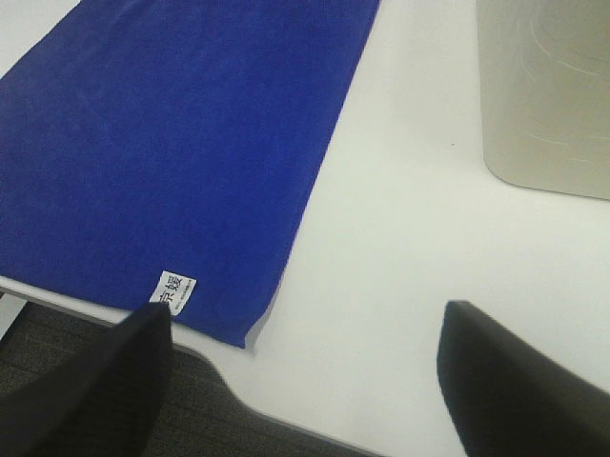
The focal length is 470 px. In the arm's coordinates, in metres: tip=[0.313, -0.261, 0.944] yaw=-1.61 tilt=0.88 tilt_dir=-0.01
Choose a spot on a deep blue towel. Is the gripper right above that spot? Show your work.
Deep blue towel: pixel (168, 124)
Going straight down, the gripper lands at: (306, 423)
Gap right in the image ≈ -0.126 m
Gap up in the image ≈ 0.253 m
Image right, in the arm's axes = (cos(yaw), sin(yaw)) = (cos(-1.61), sin(-1.61)) = (-0.039, -0.999)
Image up, in the arm's axes = (-sin(yaw), cos(yaw)) = (0.999, -0.039)
Move = gap right · image right + gap up · image up = -0.126 · (-0.039, -0.999) + 0.253 · (0.999, -0.039) = (0.258, 0.116) m
Target = tip + move = (0.313, -0.261) + (0.258, 0.116) = (0.571, -0.145) m
Length of the move = √(0.258² + 0.116²) = 0.283 m
Lined up (within 0.02 m)? 0.283 ≥ 0.02, so no
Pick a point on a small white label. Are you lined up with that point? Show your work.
Small white label: pixel (174, 288)
Going straight down, the gripper lands at: (306, 423)
Gap right in the image ≈ -0.096 m
Gap up in the image ≈ 0.091 m
Image right, in the arm's axes = (cos(yaw), sin(yaw)) = (cos(-1.61), sin(-1.61)) = (-0.039, -0.999)
Image up, in the arm's axes = (-sin(yaw), cos(yaw)) = (0.999, -0.039)
Move = gap right · image right + gap up · image up = -0.096 · (-0.039, -0.999) + 0.091 · (0.999, -0.039) = (0.095, 0.092) m
Target = tip + move = (0.313, -0.261) + (0.095, 0.092) = (0.408, -0.169) m
Length of the move = √(0.095² + 0.092²) = 0.132 m
Lined up (within 0.02 m)? 0.132 ≥ 0.02, so no
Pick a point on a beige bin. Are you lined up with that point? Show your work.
Beige bin: pixel (543, 48)
Going straight down, the gripper lands at: (306, 423)
Gap right in the image ≈ 0.159 m
Gap up in the image ≈ 0.221 m
Image right, in the arm's axes = (cos(yaw), sin(yaw)) = (cos(-1.61), sin(-1.61)) = (-0.039, -0.999)
Image up, in the arm's axes = (-sin(yaw), cos(yaw)) = (0.999, -0.039)
Move = gap right · image right + gap up · image up = 0.159 · (-0.039, -0.999) + 0.221 · (0.999, -0.039) = (0.215, -0.167) m
Target = tip + move = (0.313, -0.261) + (0.215, -0.167) = (0.528, -0.428) m
Length of the move = √(0.215² + (-0.167)²) = 0.272 m
Lined up (within 0.02 m)? 0.272 ≥ 0.02, so no
